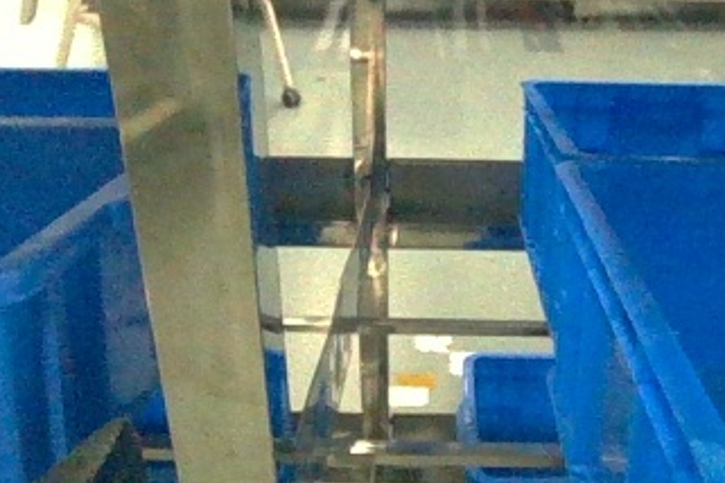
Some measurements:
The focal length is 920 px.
Input: Quick check: fingertips to the steel post located at x=181, y=251, along the approach axis, how far (cm)? Digits only.
Output: 18.1
Input: Where does the steel post located at x=181, y=251 sit, left or right, with respect to the gripper?
Output: left
